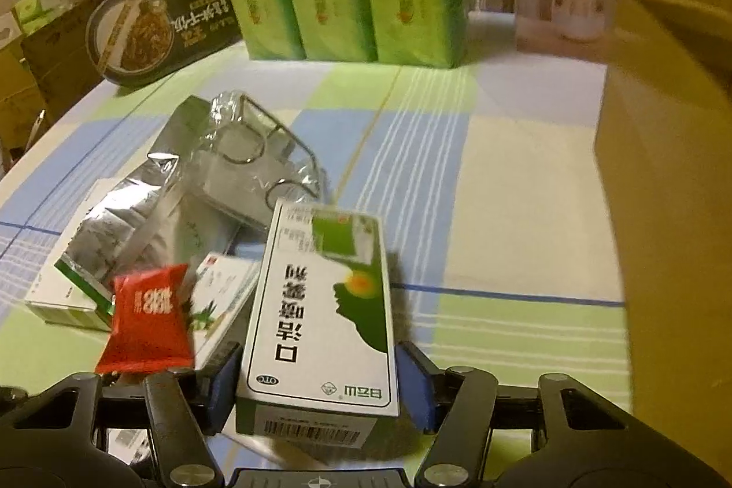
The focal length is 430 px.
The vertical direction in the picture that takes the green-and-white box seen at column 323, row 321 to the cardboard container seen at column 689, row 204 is up.
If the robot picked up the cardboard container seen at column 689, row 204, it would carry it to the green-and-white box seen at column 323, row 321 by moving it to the left in the frame.
